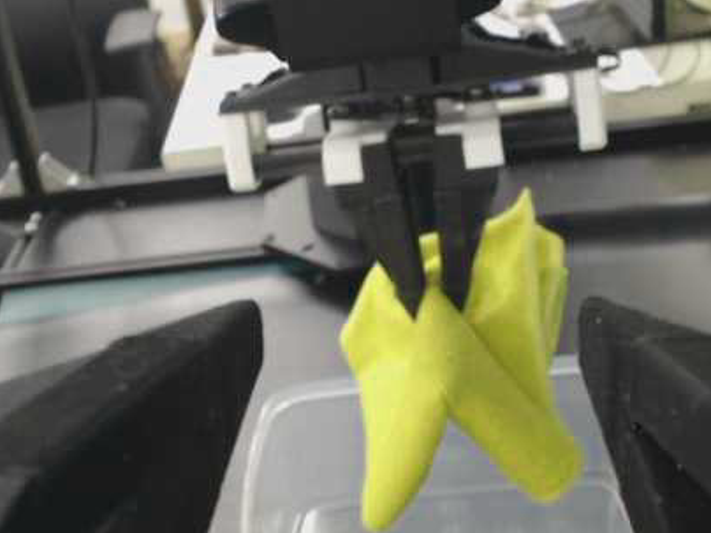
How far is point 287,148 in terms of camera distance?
0.960 metres

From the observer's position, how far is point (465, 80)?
419 millimetres

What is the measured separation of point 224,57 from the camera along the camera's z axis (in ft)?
4.667

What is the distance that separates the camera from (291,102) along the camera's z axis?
437 mm

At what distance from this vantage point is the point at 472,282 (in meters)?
0.429

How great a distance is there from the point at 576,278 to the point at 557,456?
0.373 m

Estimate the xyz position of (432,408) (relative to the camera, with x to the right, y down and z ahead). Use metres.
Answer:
(0.027, 0.049, 0.395)

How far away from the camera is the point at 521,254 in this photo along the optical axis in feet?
1.408

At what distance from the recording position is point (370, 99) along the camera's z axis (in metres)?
0.426

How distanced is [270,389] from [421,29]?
0.347m

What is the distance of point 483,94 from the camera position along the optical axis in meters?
0.442

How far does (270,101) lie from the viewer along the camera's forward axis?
440 mm

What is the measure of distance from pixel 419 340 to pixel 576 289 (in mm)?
358

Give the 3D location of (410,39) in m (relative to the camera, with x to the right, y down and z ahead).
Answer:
(0.019, -0.077, 0.391)

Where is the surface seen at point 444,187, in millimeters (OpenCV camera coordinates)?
(33, -29, 419)
